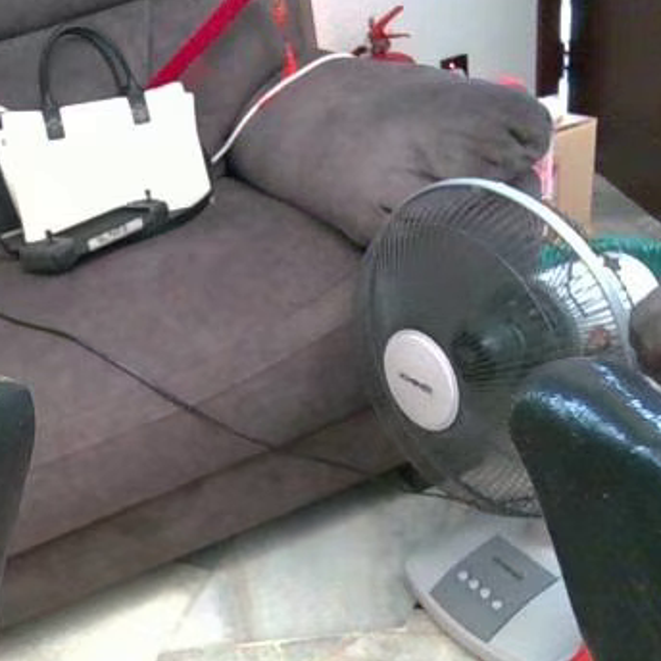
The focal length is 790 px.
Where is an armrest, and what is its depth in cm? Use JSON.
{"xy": [358, 135], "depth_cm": 98.5}
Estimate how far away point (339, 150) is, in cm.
100.0
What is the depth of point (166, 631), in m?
1.07
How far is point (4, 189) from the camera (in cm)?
119.0
